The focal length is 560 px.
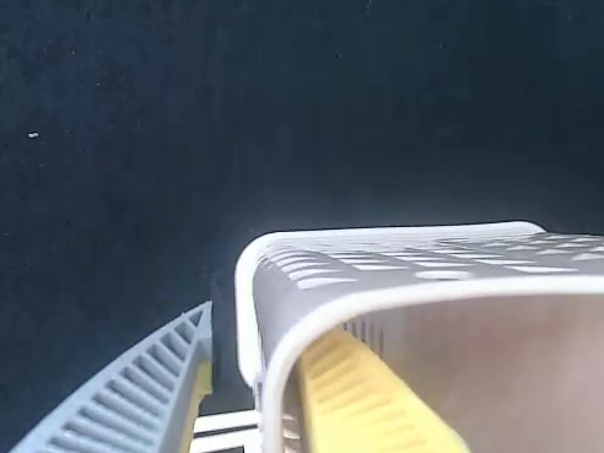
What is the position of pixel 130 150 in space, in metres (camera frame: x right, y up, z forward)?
(-0.074, 0.033, 0.238)

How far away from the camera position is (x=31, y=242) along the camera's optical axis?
0.232 meters

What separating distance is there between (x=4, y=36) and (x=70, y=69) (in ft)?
0.098

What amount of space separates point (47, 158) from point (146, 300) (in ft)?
0.239

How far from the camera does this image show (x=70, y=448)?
0.087 m

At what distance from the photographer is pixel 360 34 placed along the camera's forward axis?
0.835ft

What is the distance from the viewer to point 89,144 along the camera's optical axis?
235 mm

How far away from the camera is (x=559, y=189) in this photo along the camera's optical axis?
0.266 meters

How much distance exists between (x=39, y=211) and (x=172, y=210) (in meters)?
0.055

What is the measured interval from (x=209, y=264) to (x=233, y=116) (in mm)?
66

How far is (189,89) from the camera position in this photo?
242 millimetres

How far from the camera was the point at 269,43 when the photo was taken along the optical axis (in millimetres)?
249

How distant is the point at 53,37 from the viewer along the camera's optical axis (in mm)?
233

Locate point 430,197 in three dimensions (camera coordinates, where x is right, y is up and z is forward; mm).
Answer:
(58, 13, 258)

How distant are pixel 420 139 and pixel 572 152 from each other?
0.072 meters

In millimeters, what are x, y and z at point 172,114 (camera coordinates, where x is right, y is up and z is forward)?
(-56, 48, 241)

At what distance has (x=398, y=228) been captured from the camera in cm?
25.1

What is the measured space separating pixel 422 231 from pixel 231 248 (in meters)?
0.086
